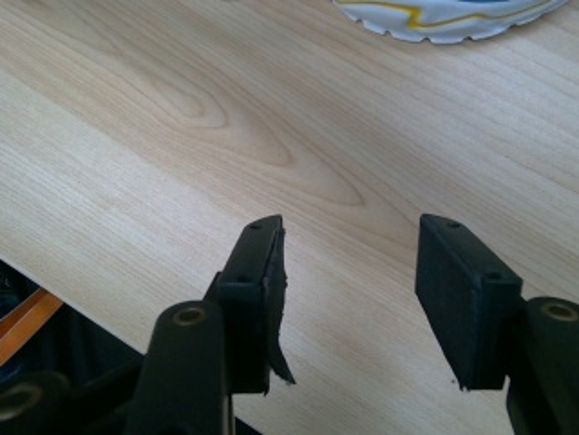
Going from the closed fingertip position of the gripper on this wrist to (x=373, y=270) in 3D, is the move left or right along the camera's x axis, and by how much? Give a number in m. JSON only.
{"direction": "right", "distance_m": 0.023}

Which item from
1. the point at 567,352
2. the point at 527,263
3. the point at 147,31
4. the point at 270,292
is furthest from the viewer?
the point at 147,31

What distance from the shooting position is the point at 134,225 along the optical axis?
0.20 meters

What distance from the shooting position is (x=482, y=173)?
7.01 inches

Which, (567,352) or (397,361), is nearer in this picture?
(567,352)

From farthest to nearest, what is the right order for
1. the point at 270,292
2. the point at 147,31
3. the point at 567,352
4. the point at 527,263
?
the point at 147,31 > the point at 527,263 > the point at 270,292 > the point at 567,352

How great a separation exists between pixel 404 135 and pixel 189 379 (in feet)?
0.52

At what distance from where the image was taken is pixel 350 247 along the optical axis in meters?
0.19

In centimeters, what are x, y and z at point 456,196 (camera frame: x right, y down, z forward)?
(7.9, -1.0, 18.0)

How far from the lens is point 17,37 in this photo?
21.2 cm

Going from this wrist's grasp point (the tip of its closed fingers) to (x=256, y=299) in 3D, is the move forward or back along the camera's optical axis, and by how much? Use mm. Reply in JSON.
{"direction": "back", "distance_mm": 37}

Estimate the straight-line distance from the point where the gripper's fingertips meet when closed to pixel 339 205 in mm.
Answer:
77

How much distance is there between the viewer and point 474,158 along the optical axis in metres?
0.18

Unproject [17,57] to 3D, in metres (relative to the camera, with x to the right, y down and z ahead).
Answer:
(-0.139, -0.082, 0.212)

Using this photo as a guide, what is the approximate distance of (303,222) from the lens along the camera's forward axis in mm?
189

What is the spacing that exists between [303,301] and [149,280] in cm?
7.7

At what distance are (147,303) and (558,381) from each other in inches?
7.26

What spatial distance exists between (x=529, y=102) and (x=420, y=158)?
0.06m

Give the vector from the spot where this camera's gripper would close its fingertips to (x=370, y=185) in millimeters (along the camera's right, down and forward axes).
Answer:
(21, -22, 74)

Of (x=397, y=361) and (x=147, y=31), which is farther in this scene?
(x=147, y=31)

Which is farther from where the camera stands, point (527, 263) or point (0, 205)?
point (0, 205)

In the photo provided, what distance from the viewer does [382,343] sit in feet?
0.60

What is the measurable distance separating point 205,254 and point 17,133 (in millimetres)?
117

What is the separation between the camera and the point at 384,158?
0.18m

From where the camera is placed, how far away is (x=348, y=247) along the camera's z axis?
0.19 m

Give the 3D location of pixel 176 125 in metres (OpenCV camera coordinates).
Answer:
(-0.055, -0.045, 0.199)

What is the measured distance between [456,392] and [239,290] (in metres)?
0.15
